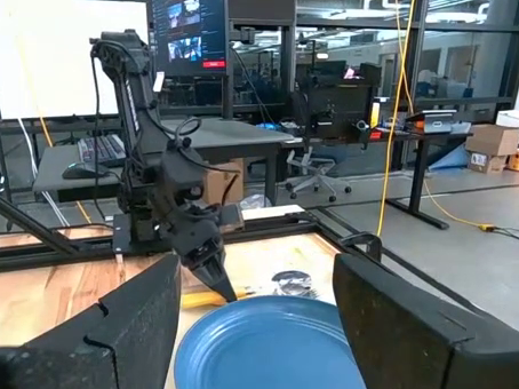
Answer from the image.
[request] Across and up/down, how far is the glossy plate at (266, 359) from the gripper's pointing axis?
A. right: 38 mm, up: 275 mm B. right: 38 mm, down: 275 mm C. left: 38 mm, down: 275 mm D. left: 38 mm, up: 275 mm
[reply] B
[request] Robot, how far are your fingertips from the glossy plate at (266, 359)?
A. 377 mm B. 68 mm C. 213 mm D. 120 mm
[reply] A
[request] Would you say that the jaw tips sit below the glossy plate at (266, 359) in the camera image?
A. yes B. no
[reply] B
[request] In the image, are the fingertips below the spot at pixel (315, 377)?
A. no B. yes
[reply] A
